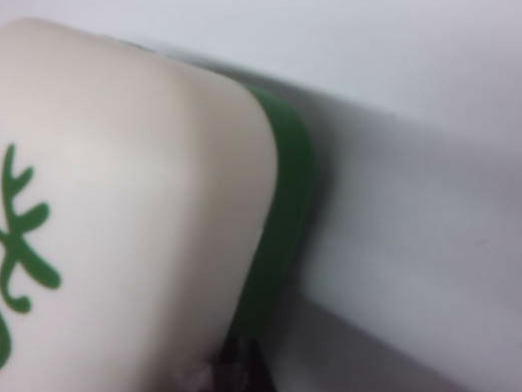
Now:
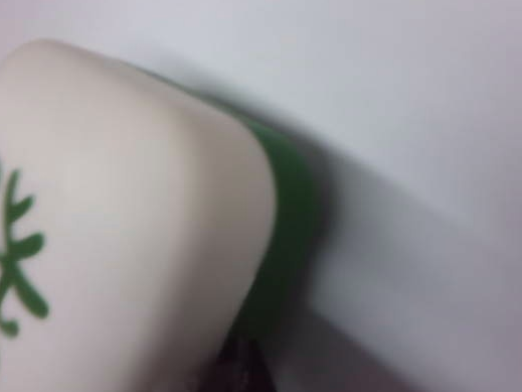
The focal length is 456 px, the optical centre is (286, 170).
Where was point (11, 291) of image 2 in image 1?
moved
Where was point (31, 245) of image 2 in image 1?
moved
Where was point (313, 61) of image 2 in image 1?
out of view
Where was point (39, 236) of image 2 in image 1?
moved
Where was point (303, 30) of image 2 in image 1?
out of view
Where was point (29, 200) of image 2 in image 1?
moved
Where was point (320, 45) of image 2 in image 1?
out of view
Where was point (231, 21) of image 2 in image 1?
out of view
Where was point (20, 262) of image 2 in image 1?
moved
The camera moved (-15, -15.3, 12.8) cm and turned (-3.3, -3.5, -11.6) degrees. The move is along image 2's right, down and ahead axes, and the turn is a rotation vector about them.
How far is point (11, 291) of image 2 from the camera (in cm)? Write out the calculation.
Match in image 1: it moved, so can't triangulate
Estimated depth ~ 9.2 cm
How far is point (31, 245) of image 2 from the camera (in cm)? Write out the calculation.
Match in image 1: it moved, so can't triangulate
Estimated depth ~ 9.1 cm
